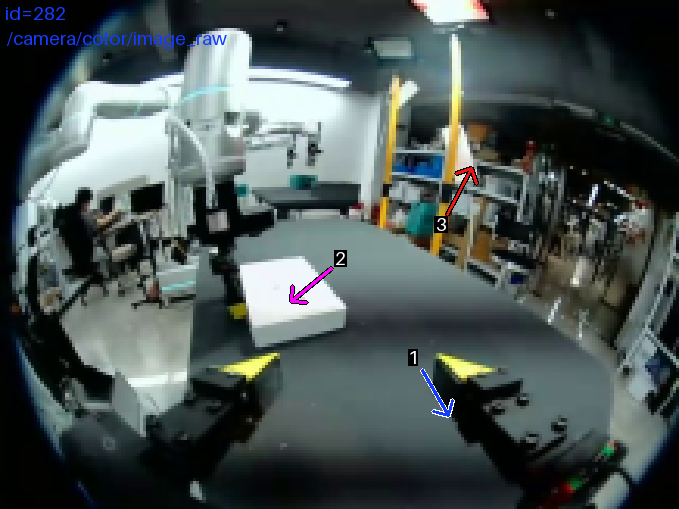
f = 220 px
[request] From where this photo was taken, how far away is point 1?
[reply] ~20.9 centimetres
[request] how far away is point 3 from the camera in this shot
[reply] ~67.8 centimetres
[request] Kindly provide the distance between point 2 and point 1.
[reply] ~26.7 centimetres
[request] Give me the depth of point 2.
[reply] ~32.1 centimetres
